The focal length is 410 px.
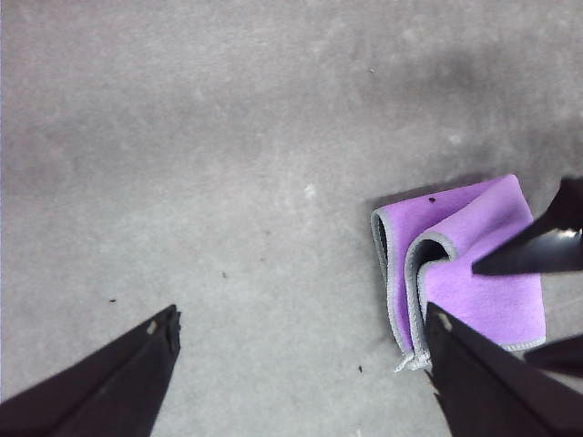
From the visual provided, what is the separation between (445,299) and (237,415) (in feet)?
0.579

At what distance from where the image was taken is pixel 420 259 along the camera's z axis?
297mm

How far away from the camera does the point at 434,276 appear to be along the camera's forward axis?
1.029 ft

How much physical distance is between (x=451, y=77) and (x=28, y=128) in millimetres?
308

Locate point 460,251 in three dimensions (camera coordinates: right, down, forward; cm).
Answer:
(10.1, 2.2, 26.6)

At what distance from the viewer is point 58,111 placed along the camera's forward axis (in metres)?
0.271

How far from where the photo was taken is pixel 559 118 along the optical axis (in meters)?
0.356

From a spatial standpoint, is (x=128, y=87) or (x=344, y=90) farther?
(x=344, y=90)

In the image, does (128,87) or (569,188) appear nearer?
(569,188)

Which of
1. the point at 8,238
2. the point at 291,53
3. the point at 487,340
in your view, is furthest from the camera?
the point at 291,53

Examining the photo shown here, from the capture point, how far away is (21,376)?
26.5cm

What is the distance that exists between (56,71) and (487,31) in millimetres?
326

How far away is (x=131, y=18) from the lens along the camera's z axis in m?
0.282

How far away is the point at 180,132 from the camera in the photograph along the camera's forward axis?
0.947ft

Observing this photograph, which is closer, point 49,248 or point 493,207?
point 49,248

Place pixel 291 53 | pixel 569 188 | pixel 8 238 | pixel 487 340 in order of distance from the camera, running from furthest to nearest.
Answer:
pixel 291 53 > pixel 8 238 > pixel 569 188 > pixel 487 340

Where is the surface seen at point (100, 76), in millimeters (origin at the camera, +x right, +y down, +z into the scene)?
(-135, -95, 277)

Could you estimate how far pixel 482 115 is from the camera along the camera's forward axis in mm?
340

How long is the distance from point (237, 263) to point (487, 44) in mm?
270

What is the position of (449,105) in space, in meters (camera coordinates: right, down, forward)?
(0.117, -0.091, 0.334)

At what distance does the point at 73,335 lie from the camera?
0.272m

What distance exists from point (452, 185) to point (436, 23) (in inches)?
5.12
